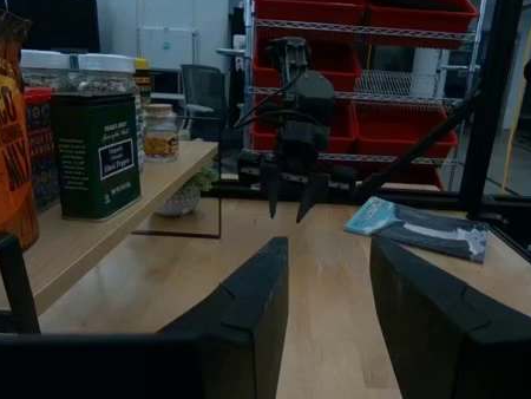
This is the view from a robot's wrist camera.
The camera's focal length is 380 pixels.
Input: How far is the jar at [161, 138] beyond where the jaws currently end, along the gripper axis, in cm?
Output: 30.2 centimeters
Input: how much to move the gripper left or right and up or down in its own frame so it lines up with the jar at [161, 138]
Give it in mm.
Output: Left 158 millimeters, then down 31 millimeters
